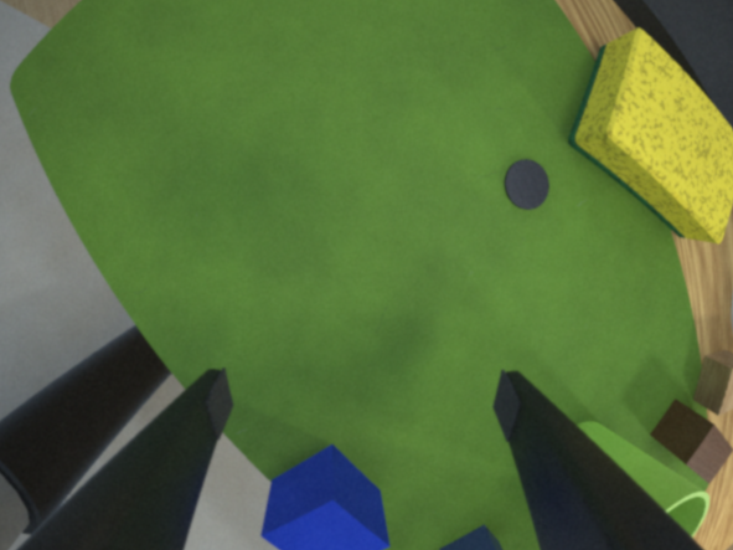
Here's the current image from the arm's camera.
| the block at (325, 514) distance from lens | 6.0 in |
| depth of the spot at (551, 253) | 7.3 in |
| viewer distance to the coin at (526, 184) | 6.9 in |
| 3D distance between the block at (325, 514) and the tray at (708, 52) | 14.8 in |
| the sponge at (659, 137) depth | 5.6 in |
| the spot at (249, 307) z distance from camera | 7.0 in |
